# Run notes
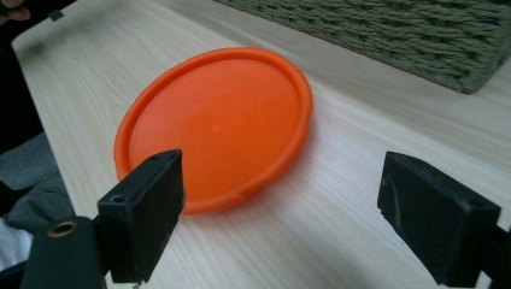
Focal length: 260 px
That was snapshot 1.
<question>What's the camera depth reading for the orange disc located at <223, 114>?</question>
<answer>21.1 centimetres</answer>
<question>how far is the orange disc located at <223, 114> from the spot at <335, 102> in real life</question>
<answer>8.7 centimetres</answer>
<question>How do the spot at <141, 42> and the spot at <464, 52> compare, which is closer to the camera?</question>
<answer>the spot at <464, 52></answer>
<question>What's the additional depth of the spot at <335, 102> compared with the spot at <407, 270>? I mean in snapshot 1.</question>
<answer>6.8 centimetres</answer>
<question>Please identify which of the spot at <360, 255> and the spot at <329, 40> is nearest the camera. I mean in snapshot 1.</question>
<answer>the spot at <360, 255></answer>
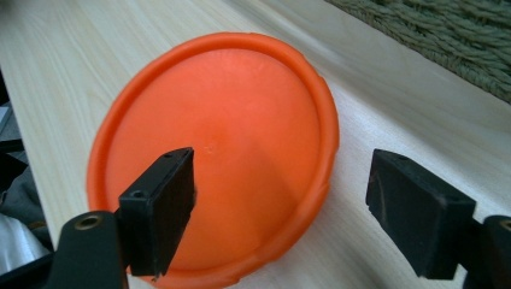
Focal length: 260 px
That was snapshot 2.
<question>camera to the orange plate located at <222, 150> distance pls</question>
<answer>15.8 centimetres</answer>
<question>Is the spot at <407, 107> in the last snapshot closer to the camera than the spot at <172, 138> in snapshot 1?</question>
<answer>yes</answer>
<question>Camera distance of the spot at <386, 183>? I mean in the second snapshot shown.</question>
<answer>8.7 centimetres</answer>
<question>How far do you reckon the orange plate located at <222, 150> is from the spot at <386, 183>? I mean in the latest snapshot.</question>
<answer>9.6 centimetres</answer>
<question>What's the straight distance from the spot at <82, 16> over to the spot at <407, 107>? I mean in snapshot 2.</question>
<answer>31.8 centimetres</answer>
